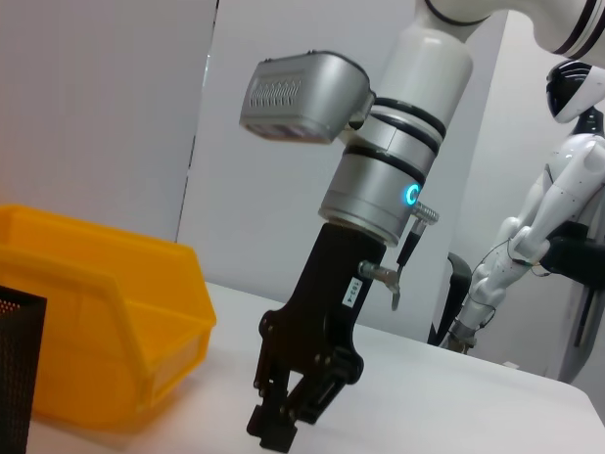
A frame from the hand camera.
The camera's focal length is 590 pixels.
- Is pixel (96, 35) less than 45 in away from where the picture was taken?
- Yes
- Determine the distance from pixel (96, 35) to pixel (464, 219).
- Around 83.8 in, point to point.
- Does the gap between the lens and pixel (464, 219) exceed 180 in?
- No
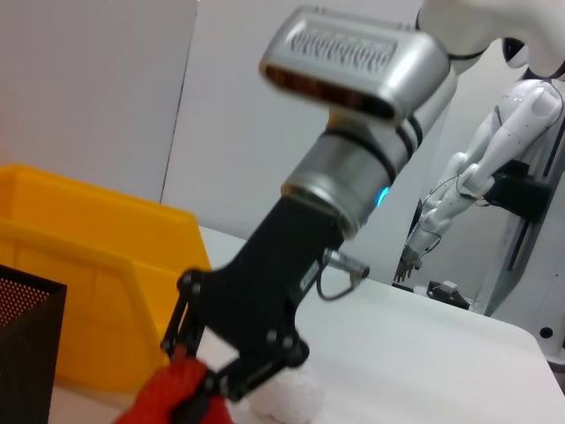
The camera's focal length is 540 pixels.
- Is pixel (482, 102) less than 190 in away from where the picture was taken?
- Yes
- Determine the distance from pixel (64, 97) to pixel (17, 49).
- Around 3.5 in, point to point.
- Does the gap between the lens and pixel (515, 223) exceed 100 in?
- No
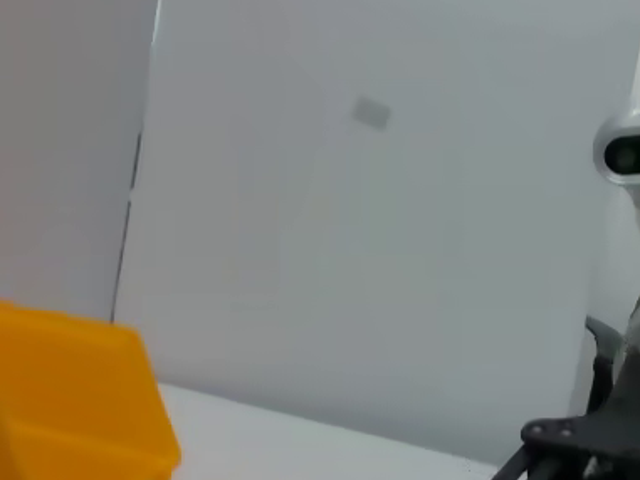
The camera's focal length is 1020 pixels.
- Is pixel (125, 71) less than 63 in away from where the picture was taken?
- Yes
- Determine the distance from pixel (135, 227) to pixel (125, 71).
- Around 5.4 in, point to point.
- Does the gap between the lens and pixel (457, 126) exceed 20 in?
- Yes
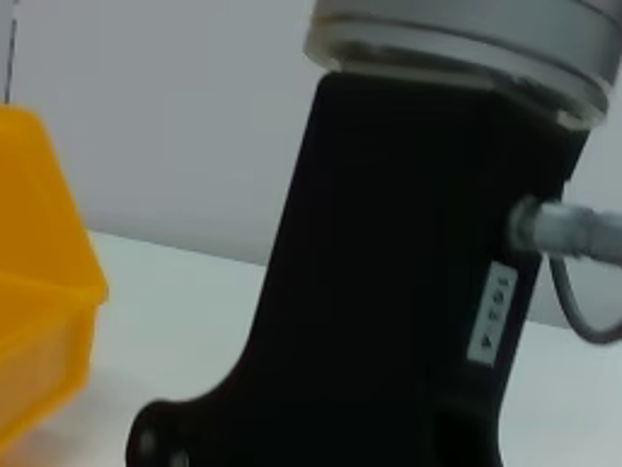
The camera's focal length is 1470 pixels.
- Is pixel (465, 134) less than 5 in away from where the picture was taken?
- No
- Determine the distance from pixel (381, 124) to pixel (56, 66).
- Around 26.0 in, point to point.
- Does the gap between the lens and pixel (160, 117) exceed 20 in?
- Yes
